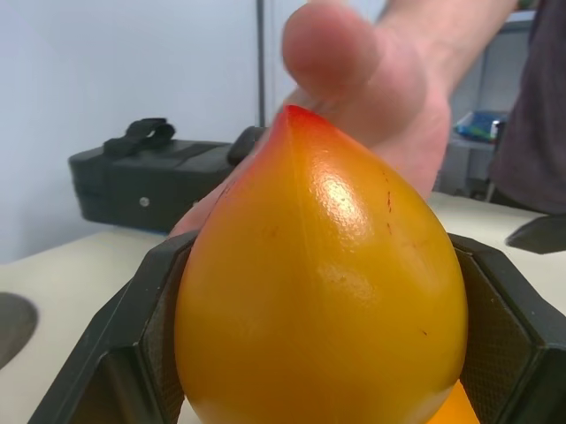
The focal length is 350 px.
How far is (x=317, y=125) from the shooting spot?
2.90 inches

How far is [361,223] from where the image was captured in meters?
0.063

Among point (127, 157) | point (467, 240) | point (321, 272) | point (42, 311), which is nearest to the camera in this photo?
point (321, 272)

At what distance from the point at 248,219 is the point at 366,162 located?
28 millimetres

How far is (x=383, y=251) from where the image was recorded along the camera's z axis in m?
0.062

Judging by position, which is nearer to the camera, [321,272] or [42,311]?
[321,272]

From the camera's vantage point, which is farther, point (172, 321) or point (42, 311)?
point (42, 311)

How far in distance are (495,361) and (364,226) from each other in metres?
0.037

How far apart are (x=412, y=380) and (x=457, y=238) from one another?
36 mm

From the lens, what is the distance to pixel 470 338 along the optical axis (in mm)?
74

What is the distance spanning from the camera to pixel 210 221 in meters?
0.072

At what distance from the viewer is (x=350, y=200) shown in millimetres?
64

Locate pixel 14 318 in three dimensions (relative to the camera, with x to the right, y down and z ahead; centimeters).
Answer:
(-26.2, 10.3, 33.7)

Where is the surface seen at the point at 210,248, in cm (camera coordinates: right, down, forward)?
(-1.4, 0.7, 6.8)

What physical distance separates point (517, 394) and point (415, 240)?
0.032 metres

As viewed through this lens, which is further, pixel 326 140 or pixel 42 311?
pixel 42 311

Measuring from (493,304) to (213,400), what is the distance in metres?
0.056

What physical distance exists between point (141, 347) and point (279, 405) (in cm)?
2.6

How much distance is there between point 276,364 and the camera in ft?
0.195

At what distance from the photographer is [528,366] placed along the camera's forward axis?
0.058m

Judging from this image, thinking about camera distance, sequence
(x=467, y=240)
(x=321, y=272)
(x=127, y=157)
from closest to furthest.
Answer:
1. (x=321, y=272)
2. (x=467, y=240)
3. (x=127, y=157)

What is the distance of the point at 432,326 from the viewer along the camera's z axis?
0.206ft

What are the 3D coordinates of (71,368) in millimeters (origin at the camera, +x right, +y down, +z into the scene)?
(-35, 25, 56)
